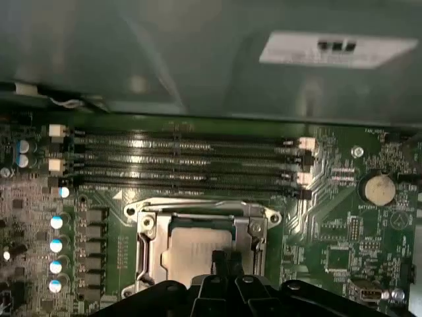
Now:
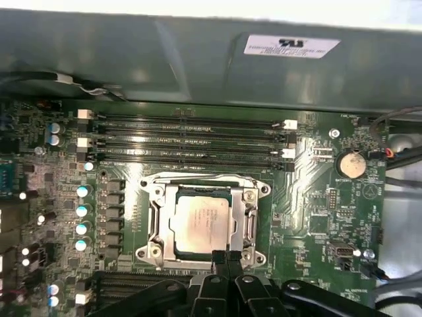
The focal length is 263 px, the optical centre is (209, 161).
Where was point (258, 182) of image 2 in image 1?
[266, 210]
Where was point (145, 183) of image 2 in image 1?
[132, 211]
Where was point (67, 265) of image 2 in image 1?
[40, 308]
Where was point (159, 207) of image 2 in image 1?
[149, 239]
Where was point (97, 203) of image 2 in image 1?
[75, 235]
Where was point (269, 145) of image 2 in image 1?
[280, 166]
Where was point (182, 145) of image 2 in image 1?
[176, 166]
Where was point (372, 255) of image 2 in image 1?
[402, 296]
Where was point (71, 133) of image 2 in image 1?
[44, 151]
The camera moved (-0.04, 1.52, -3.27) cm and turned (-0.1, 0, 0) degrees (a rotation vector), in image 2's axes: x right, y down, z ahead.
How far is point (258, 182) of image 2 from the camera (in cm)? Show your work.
Same point in image 1: (266, 210)
Lens distortion: small
With the camera's turn undone = (266, 210) rotated by (0.1, 0, 0) degrees = (266, 210)
Parallax in y = 210 - 182 = 28 px
Pixels from centre = 210 - 161 = 49 px
Depth = (focal length * move down - pixels from centre * move ahead) / parallax = (263 * 1.52 - 49 * (-3.27)) / 28 = (399.76 - (-160.23)) / 28 = 559.99 / 28 = 20.0 cm
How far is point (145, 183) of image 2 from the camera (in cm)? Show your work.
Same point in image 1: (132, 211)
Lens distortion: small
With the camera's turn undone = (132, 211) rotated by (0.1, 0, 0) degrees = (132, 211)
Parallax in y = 211 - 183 = 28 px
Pixels from centre = 211 - 161 = 50 px
Depth = (focal length * move down - pixels from centre * move ahead) / parallax = (263 * 1.52 - 50 * (-3.27)) / 28 = (399.76 - (-163.5)) / 28 = 563.26 / 28 = 20.1 cm
